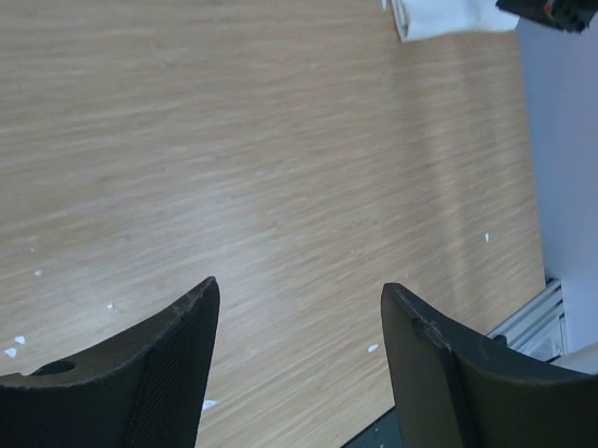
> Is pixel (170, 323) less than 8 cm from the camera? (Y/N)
N
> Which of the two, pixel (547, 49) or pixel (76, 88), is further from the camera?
pixel (547, 49)
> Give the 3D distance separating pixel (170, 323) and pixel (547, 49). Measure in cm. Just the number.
78.5
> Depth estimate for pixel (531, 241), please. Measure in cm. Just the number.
73.7
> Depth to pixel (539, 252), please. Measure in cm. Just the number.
75.5
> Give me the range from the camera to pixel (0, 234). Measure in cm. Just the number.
31.6
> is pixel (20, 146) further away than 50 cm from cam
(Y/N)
N
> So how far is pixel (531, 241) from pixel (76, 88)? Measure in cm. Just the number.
72.1
